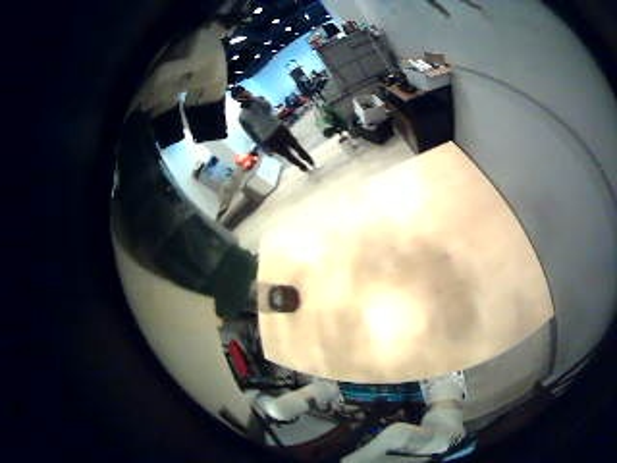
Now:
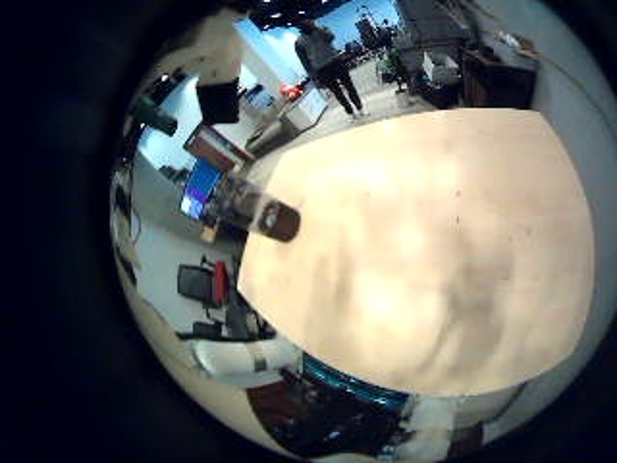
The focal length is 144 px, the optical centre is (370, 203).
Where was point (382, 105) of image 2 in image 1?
[331, 154]
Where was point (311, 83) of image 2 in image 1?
[262, 151]
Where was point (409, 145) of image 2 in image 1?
[355, 218]
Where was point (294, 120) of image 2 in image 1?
[255, 188]
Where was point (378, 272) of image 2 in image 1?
[361, 312]
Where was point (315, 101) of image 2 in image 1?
[270, 165]
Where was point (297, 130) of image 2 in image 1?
[261, 196]
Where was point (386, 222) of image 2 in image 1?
[355, 280]
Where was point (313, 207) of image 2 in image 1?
[304, 281]
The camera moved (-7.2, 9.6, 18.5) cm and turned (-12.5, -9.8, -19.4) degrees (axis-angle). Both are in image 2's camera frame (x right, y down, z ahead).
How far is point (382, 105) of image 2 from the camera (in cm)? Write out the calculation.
Match in image 1: (331, 154)
Lens distortion: too large to triangulate
Estimated depth ≈ 189.1 cm
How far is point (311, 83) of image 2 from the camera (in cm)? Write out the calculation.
Match in image 1: (262, 151)
Lens distortion: too large to triangulate
Estimated depth ≈ 250.1 cm
